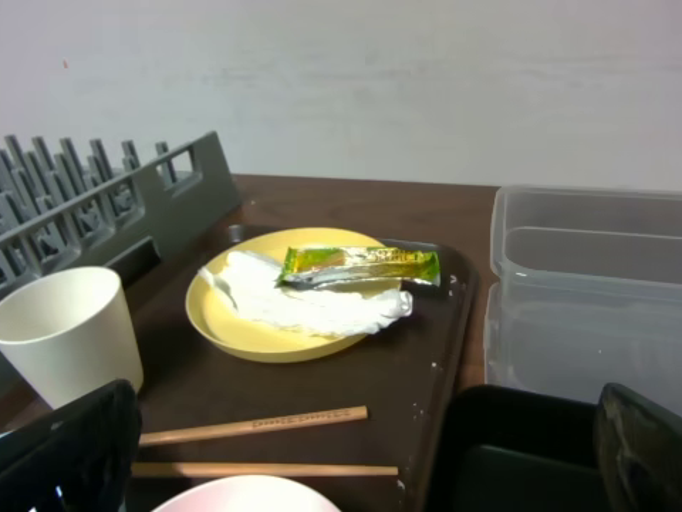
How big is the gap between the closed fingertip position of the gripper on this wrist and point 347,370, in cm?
24.2

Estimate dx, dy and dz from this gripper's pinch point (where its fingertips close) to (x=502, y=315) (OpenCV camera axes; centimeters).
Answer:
(8.8, -0.1, 16.5)

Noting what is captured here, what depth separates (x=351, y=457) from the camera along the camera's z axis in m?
0.27

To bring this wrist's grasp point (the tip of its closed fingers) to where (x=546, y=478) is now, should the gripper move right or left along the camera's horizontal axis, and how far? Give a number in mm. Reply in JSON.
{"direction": "right", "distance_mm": 109}

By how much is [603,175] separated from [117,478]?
1.940 ft

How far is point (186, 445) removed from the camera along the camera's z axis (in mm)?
290

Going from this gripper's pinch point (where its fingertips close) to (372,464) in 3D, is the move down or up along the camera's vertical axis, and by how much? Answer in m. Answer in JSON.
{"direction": "down", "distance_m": 0.086}

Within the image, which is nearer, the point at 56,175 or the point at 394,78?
the point at 394,78

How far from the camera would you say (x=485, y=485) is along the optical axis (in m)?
0.25

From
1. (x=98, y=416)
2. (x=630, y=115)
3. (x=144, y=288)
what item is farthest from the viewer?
(x=630, y=115)

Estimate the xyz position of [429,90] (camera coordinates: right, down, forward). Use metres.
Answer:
(0.109, -0.202, 0.556)

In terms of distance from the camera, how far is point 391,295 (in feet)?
1.11

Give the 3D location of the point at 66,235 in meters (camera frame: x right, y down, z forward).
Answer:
(-0.230, -0.017, 0.395)

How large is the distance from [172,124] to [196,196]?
0.740ft

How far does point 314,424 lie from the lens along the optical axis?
29.3cm

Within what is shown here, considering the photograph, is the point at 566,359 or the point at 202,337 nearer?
the point at 566,359

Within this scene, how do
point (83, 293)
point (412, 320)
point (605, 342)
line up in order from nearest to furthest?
point (605, 342) < point (83, 293) < point (412, 320)

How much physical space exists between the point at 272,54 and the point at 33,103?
0.45 metres

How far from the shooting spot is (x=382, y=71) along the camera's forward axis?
563mm

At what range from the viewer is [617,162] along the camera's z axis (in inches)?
20.71

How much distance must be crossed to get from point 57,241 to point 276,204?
0.27 metres

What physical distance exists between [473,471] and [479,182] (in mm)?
414

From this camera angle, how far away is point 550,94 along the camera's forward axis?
1.685 ft

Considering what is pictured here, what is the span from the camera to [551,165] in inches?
21.75

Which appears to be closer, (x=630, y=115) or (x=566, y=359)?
(x=566, y=359)

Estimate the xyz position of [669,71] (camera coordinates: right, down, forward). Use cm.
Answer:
(34.7, -19.4, 46.5)

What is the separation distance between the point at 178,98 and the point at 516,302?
59.6cm
